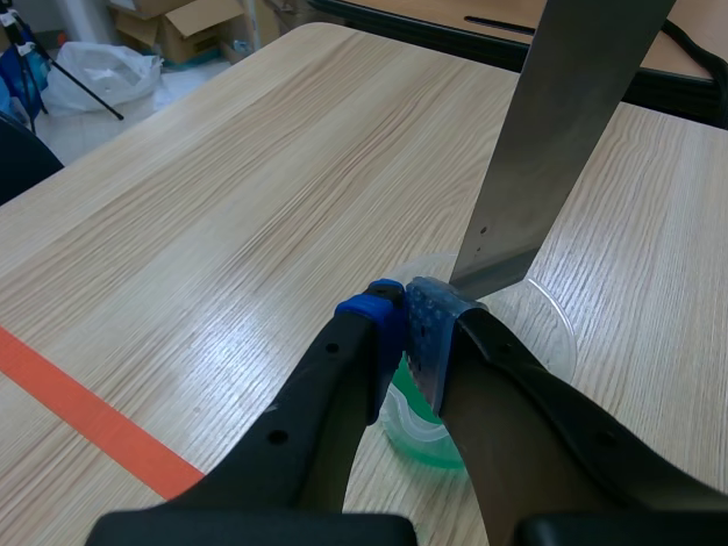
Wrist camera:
| pixel (x=409, y=62)-pixel (x=86, y=209) closer to camera | Pixel (x=86, y=209). |
| pixel (x=447, y=171) camera distance | 15.7 in. |
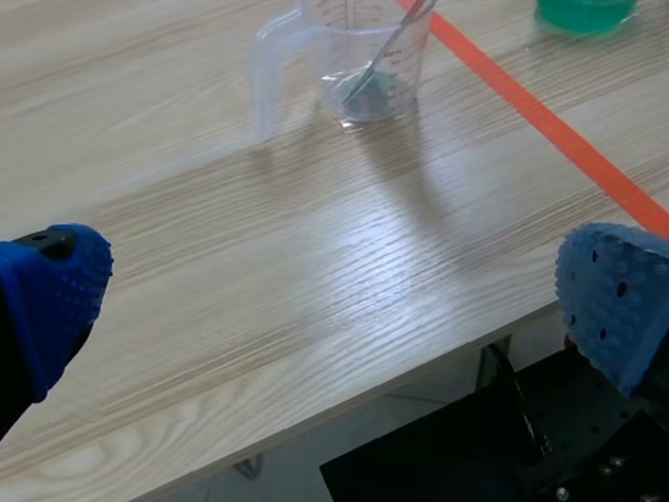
| pixel (x=452, y=456)-the thin metal strip at (x=416, y=6) closer to camera | The thin metal strip at (x=416, y=6). |
| pixel (x=215, y=153) camera distance | 16.0 in. |
